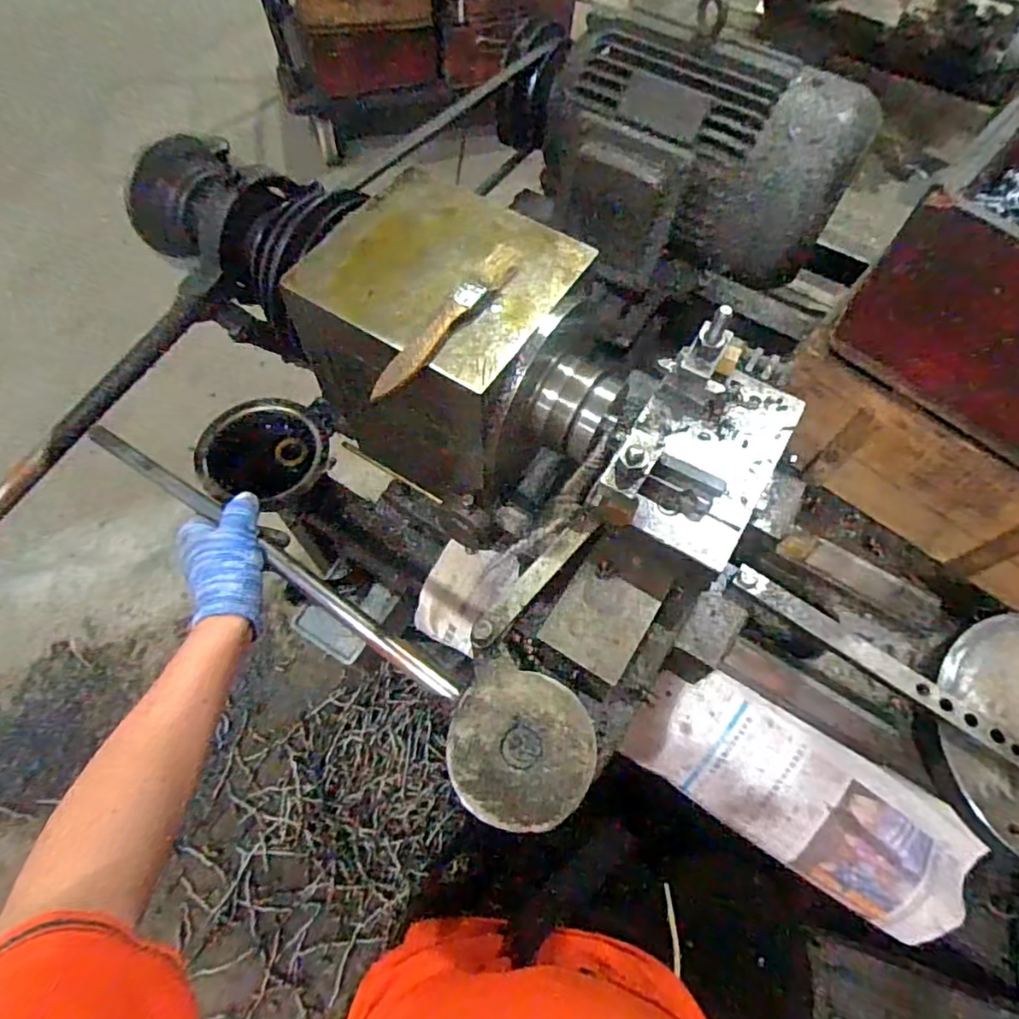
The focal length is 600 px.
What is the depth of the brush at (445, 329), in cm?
39.8
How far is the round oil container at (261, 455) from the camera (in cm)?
66.0
